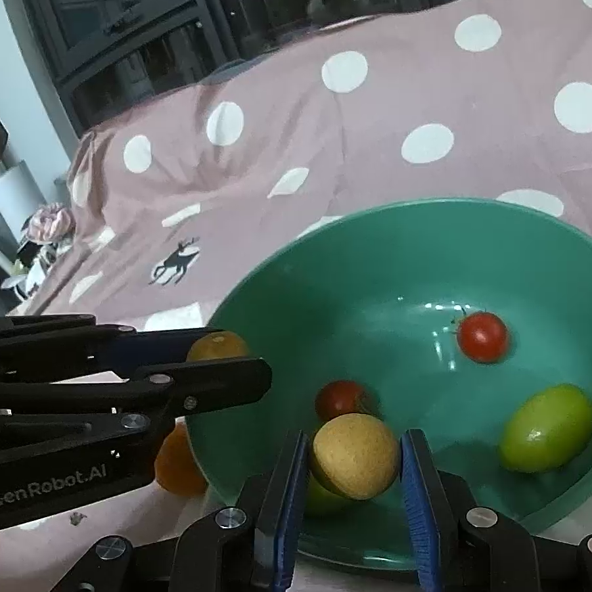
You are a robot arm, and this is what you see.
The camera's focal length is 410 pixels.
Where is the tan round fruit at [355, 449] relative to the green fruit at [552, 426] in the image, left or right? Return JSON.

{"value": "left"}

The green bowl at [365, 298] is the target. Which way does the red tomato at [482, 336] have to move in the image to reach it, right or left? Return JSON.

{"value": "left"}

If the red tomato at [482, 336] were slid to the tan round fruit at [355, 449], which way would it move in the image, down or up? Return JSON.

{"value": "down"}

Suppose the green bowl at [365, 298] doesn't move. Would the green fruit at [552, 426] have to travel farther from the camera or closer to the camera to reach it? Return JSON.

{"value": "farther"}

In camera depth, does carrying the red tomato at [482, 336] to the tan round fruit at [355, 449] take it farther from the lens or closer to the lens? Return JSON.

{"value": "closer"}

if the fingers only open to 7 centimeters, is the red tomato at [482, 336] narrow enough for them? Return JSON.

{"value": true}

